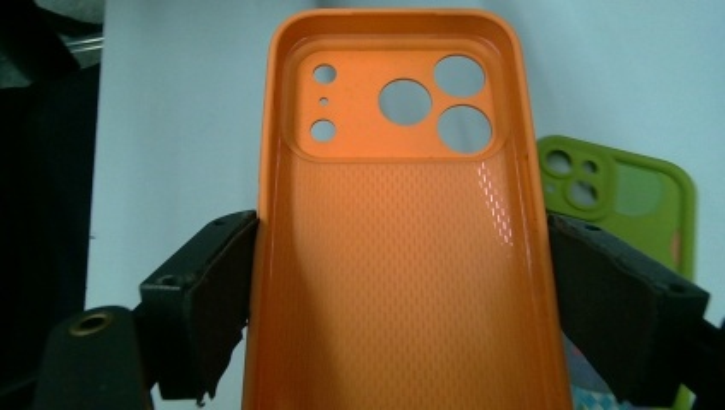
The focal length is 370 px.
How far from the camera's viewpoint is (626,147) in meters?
0.184

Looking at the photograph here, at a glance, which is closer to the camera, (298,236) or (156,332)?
(156,332)

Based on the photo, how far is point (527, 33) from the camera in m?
0.211

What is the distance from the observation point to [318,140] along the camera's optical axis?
0.327 ft

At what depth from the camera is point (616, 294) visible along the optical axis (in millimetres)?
64

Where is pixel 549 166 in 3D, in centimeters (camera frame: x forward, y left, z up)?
(17.1, -8.7, 1.8)

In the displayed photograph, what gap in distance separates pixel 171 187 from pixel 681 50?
0.929 feet

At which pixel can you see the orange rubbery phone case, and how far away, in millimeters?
[397, 222], 93 millimeters

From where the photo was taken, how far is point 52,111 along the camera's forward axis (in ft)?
0.934

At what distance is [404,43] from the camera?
0.344 ft

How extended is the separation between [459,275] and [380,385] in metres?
0.031

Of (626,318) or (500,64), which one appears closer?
(626,318)

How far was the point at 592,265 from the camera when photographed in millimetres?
71

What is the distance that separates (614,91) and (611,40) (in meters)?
0.035

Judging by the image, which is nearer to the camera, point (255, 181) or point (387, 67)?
point (387, 67)

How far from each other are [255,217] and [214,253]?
0.020 m

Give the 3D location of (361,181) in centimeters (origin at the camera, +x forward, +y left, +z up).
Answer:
(9.6, 0.0, 0.6)

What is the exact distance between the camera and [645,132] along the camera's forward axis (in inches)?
7.35
